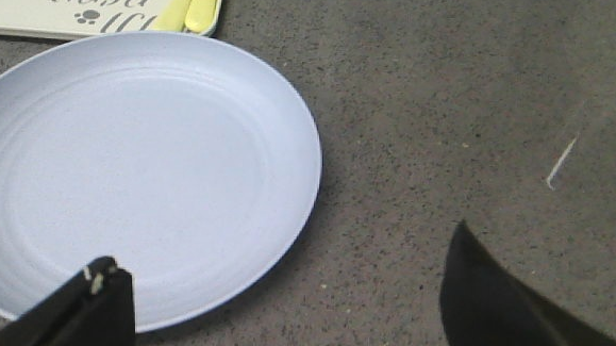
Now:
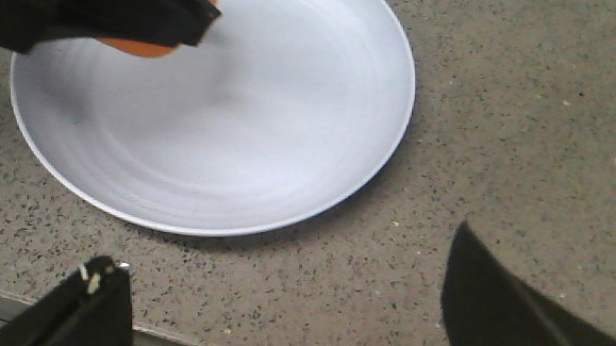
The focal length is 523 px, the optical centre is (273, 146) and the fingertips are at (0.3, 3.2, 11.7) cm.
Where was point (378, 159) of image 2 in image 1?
[297, 225]
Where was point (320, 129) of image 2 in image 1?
[241, 205]
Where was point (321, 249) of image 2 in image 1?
[255, 324]
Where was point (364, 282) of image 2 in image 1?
out of view
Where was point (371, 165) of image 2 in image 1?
[292, 232]
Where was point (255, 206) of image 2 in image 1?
[185, 292]
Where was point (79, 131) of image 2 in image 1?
out of view
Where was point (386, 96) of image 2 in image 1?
[298, 165]
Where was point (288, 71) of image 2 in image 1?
[205, 156]
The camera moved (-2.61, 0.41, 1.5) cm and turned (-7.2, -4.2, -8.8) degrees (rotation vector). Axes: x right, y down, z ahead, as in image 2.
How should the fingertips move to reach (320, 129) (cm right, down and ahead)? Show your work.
In image 1: (241, 205)
Lens distortion: small
Without the rotation = (241, 205) rotated by (7.2, 4.2, 8.8) degrees = (276, 137)
Parallax in x = 276 - 320 = -44 px
Pixels from centre = 276 - 273 = 3 px
Depth = (focal length * move right - pixels from centre * move ahead) / parallax = (523 * (-2.61) - 3 * 1.5) / (-44) = (-1365.03 - 4.5) / (-44) = -1369.53 / (-44) = 31.1 cm
Right of the camera = (x - centre x) * depth / focal length = (320 - 273) * 31.1 / 523 = 2.8 cm
Down from the camera = (y - centre y) * depth / focal length = (129 - 146) * 31.1 / 523 = -1.0 cm
From the fingertips = (right, down, depth) - fingertips = (2.8, -1.0, 31.1) - (0.3, 3.2, 11.7) = (2.5, -4.2, 19.4) cm
Between the fingers? no
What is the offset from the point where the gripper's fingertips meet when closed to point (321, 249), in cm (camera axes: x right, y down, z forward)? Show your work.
In image 1: (255, 324)
Lens distortion: small
Without the rotation = (255, 324) rotated by (7.2, 4.2, 8.8) degrees = (272, 252)
Parallax in x = 272 - 321 = -49 px
Pixels from centre = 272 - 273 = -1 px
Depth = (focal length * move right - pixels from centre * move ahead) / parallax = (523 * (-2.61) - (-1) * 1.5) / (-49) = (-1365.03 - (-1.5)) / (-49) = -1363.53 / (-49) = 27.8 cm
Right of the camera = (x - centre x) * depth / focal length = (321 - 273) * 27.8 / 523 = 2.6 cm
Down from the camera = (y - centre y) * depth / focal length = (249 - 146) * 27.8 / 523 = 5.5 cm
From the fingertips = (right, down, depth) - fingertips = (2.6, 5.5, 27.8) - (0.3, 3.2, 11.7) = (2.3, 2.3, 16.1) cm
Between the fingers? no
